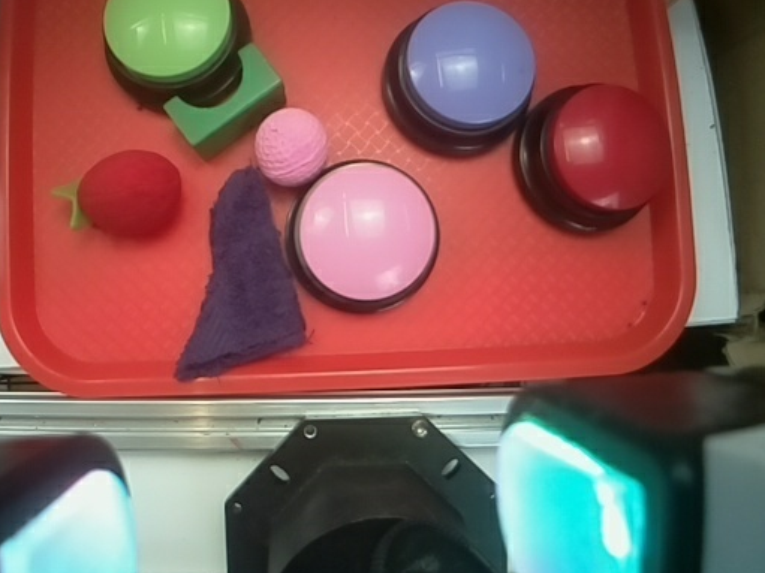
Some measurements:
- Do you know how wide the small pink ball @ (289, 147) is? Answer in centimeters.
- 3.8 centimeters
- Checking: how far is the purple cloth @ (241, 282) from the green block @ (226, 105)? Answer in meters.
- 0.095 meters
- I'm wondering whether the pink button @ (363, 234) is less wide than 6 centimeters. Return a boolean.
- false
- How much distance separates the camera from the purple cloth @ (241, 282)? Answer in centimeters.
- 27.6 centimeters
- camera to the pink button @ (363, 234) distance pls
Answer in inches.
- 10.1 inches
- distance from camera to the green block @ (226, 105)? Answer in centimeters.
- 25.9 centimeters
